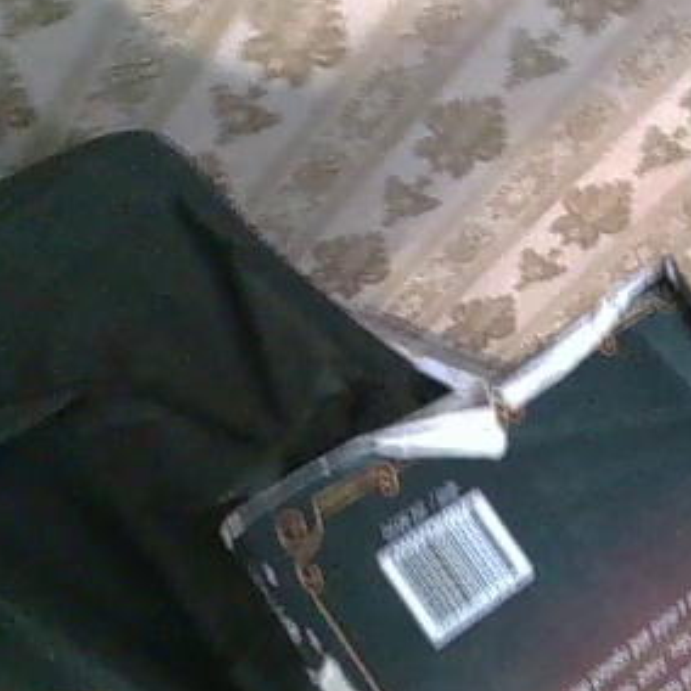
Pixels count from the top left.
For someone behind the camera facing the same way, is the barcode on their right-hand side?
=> yes
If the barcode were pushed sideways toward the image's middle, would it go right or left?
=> left
